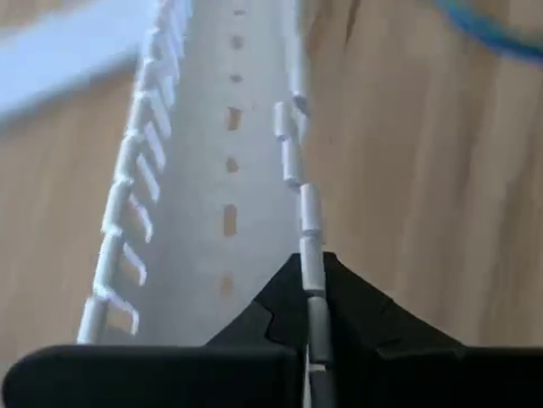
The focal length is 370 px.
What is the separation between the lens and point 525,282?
0.749ft

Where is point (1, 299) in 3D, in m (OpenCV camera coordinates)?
(-0.159, 0.056, 0.214)

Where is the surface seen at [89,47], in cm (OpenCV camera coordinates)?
(-11.7, -10.1, 23.5)

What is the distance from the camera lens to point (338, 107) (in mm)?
242

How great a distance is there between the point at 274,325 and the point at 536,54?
29.4 cm

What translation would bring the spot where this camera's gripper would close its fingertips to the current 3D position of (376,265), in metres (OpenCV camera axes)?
(0.054, 0.018, 0.117)

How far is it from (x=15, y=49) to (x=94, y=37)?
0.165ft

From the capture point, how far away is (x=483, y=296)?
22.6 cm

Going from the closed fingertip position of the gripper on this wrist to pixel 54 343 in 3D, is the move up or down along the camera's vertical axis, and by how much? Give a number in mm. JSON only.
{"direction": "down", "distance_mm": 61}

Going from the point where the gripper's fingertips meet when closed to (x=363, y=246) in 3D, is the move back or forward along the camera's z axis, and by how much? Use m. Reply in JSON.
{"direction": "forward", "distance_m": 0.118}

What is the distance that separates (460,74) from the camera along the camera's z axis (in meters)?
0.249

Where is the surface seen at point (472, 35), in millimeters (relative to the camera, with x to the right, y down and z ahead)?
(141, -118, 255)

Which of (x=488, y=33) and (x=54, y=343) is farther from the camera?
(x=488, y=33)

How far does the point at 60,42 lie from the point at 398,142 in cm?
22.8

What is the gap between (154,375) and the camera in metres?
0.035

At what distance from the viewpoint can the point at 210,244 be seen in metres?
0.140

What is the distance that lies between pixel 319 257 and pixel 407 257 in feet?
0.500

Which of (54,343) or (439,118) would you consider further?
(439,118)

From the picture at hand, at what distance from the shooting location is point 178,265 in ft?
0.443

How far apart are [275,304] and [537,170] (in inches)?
9.74

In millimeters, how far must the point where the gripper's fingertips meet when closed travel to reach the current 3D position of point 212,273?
42

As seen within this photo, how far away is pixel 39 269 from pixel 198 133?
0.466ft

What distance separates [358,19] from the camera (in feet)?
0.830

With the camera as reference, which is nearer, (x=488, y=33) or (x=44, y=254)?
(x=44, y=254)

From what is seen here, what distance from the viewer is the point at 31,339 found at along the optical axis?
0.692ft
